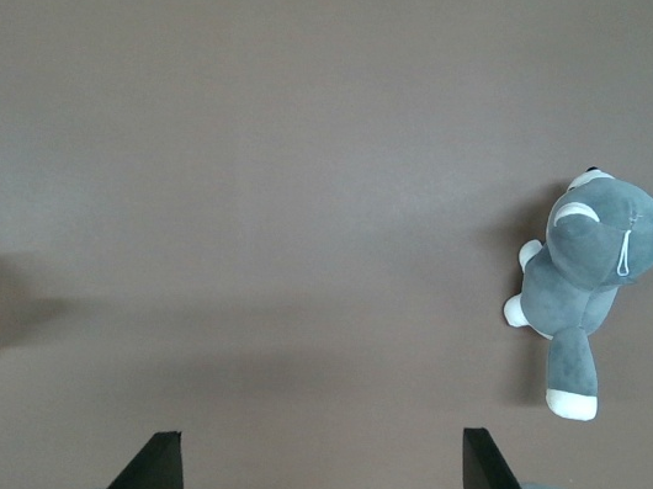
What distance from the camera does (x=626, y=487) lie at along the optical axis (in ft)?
1.95

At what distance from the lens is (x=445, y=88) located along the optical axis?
23.37 inches

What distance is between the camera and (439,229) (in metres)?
0.60

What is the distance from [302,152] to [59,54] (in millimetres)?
321

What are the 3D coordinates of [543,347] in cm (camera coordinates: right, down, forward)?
(28.1, 13.4, 59.5)

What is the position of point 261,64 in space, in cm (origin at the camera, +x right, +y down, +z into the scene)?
(-7.9, -22.2, 60.2)

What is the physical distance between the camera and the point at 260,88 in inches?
23.73

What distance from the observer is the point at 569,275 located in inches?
19.07

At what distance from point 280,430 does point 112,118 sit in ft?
1.46

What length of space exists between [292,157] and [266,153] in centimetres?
3.2

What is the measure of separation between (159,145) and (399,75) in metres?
0.31

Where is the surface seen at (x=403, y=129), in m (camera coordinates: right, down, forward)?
(0.097, -0.143, 0.597)

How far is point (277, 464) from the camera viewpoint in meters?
0.61

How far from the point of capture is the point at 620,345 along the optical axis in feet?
1.94

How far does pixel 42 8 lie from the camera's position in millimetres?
612

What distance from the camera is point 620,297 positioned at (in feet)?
1.93

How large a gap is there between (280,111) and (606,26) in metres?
0.42

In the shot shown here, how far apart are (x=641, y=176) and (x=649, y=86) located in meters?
0.11
